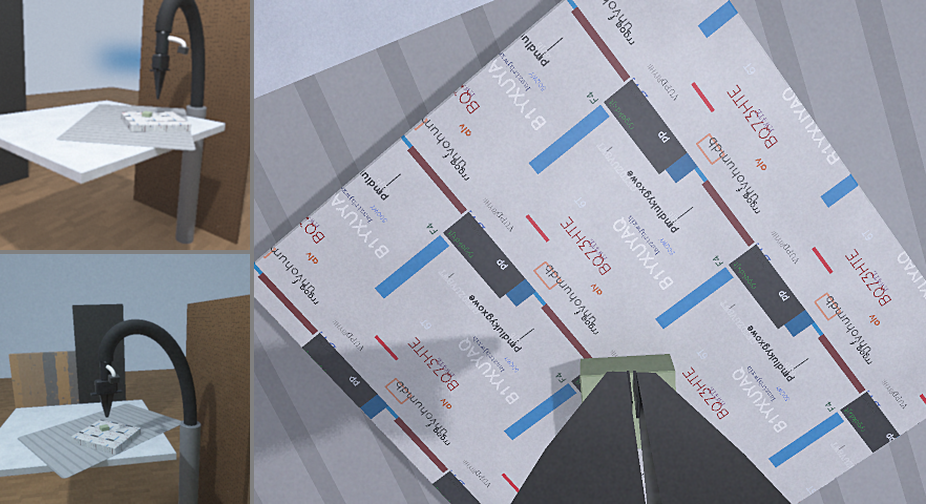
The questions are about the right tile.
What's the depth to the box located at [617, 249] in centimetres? 23.3 centimeters.
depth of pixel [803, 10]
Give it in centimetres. 24.0 centimeters.
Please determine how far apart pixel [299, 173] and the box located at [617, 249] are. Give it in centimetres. 13.1 centimeters.
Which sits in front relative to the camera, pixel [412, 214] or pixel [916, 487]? Pixel [412, 214].
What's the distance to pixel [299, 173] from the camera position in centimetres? 25.4 centimeters.
